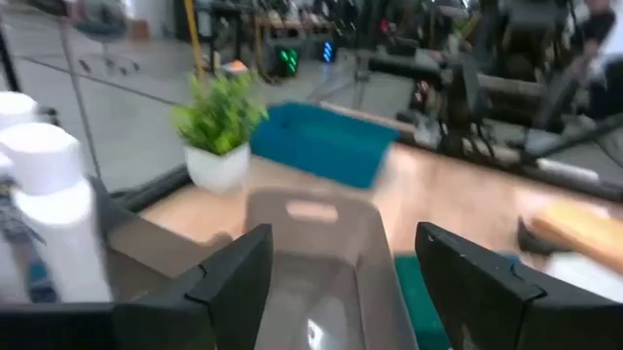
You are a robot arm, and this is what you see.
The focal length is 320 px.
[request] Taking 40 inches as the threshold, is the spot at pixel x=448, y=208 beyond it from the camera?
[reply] No.
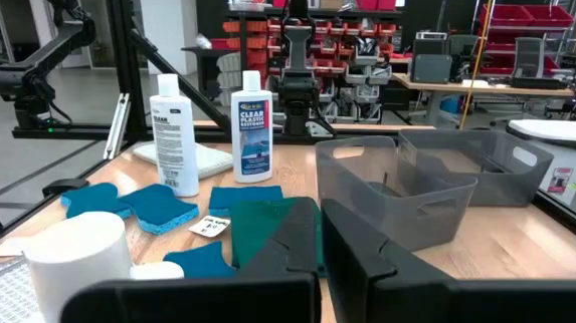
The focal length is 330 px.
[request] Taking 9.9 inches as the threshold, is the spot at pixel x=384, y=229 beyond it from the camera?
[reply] Yes.
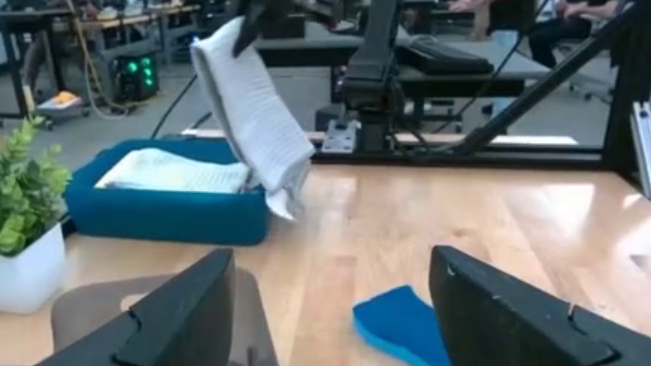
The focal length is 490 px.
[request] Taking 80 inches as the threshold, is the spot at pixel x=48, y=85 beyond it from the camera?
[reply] Yes.
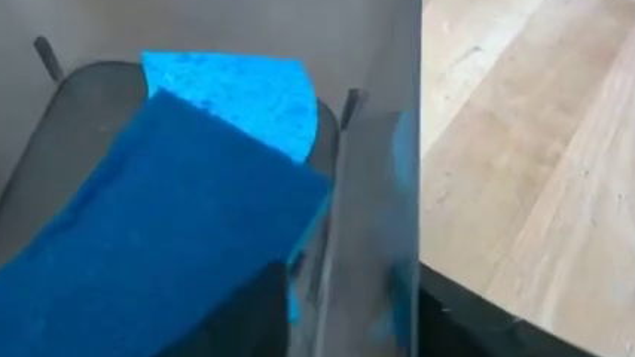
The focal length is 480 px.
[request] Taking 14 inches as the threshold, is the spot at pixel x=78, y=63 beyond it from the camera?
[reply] No.
